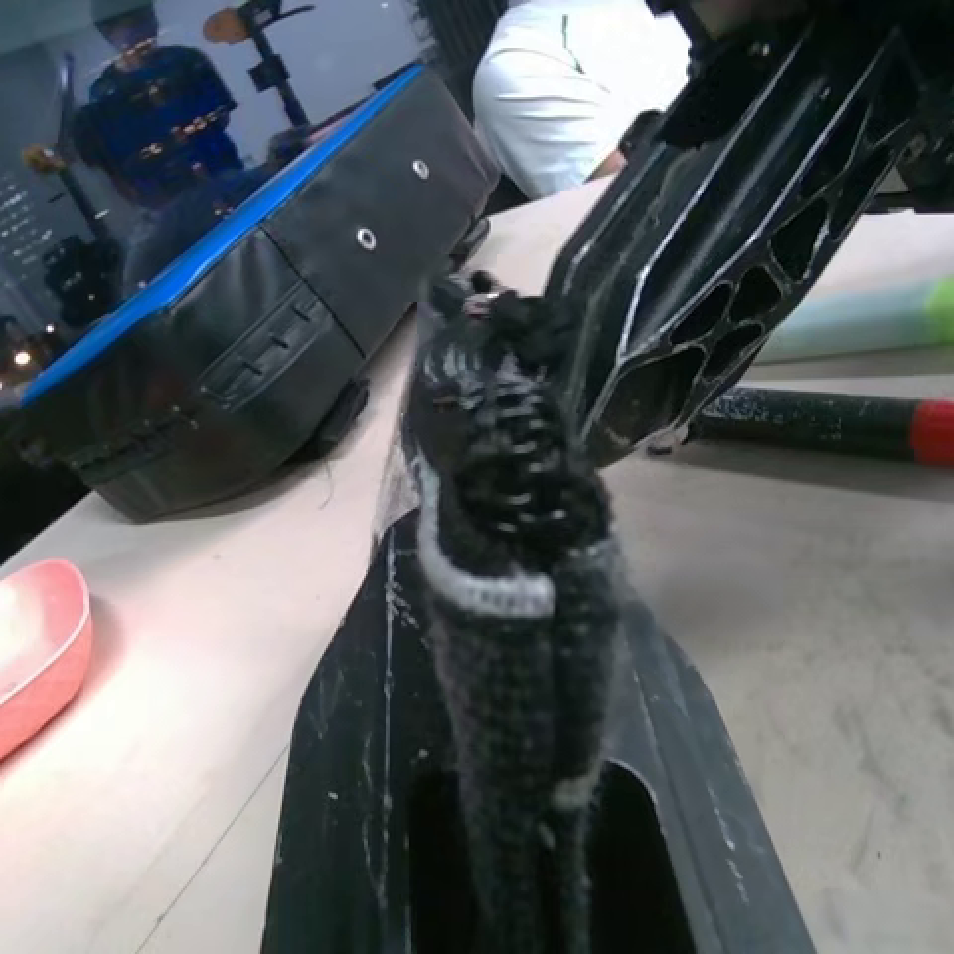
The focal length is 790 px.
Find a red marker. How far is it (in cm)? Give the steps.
Pixel: (877, 424)
Endpoints: (864, 456), (869, 397)
Apparent size = √((869 - 864)² + (456 - 397)²) = 59 px
Real size ≈ 1.8 cm
Depth = focal length · real size / apparent size = 790 · 1.8 / 59 = 24.1 cm
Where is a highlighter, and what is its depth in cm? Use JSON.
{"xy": [937, 309], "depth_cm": 26.0}
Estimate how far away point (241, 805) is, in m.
0.251
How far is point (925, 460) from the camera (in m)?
0.219
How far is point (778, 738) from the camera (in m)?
0.174
